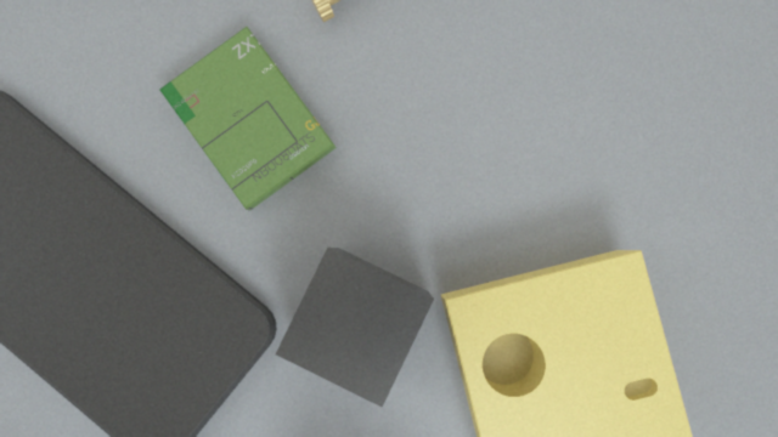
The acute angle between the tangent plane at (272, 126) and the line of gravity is 90°.
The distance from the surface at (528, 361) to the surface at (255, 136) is 5.3 in.
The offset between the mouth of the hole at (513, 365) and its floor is 0.8 in.
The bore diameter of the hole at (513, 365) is 0.9 in.
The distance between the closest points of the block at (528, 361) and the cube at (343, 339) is 0.2 in.
